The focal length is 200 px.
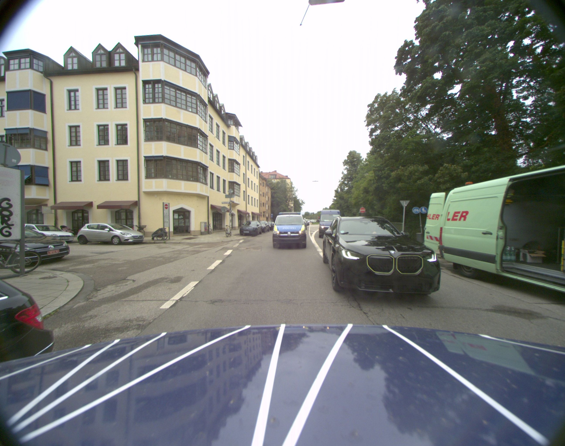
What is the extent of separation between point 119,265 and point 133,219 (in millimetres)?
12100

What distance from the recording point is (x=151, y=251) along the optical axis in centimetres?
1106

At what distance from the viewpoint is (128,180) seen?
687 inches

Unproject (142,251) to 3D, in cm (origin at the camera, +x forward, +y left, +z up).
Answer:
(1106, 785, -145)

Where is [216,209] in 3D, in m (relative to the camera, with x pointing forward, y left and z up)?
(23.46, 7.94, 1.81)

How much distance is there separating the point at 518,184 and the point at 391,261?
3621 millimetres

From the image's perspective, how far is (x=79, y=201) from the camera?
704 inches

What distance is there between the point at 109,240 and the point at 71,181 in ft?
35.2

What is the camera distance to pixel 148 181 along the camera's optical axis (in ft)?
55.6

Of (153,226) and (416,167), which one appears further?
(153,226)

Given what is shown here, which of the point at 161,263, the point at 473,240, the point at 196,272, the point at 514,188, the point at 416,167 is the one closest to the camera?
the point at 514,188

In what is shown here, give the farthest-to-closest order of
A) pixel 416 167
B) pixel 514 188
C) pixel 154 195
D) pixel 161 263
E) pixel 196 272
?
1. pixel 154 195
2. pixel 416 167
3. pixel 161 263
4. pixel 196 272
5. pixel 514 188

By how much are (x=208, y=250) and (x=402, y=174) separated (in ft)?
53.2

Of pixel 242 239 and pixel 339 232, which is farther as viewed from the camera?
pixel 242 239

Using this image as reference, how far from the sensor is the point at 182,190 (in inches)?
699

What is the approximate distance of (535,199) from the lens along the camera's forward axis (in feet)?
15.2

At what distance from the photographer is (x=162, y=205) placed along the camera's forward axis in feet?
48.6

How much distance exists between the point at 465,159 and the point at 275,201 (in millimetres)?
55574

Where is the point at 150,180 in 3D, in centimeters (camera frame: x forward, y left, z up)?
(1692, 1140, 382)

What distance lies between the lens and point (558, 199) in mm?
4469

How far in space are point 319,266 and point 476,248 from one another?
429 cm

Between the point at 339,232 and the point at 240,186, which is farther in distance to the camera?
the point at 240,186

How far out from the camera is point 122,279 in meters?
5.91
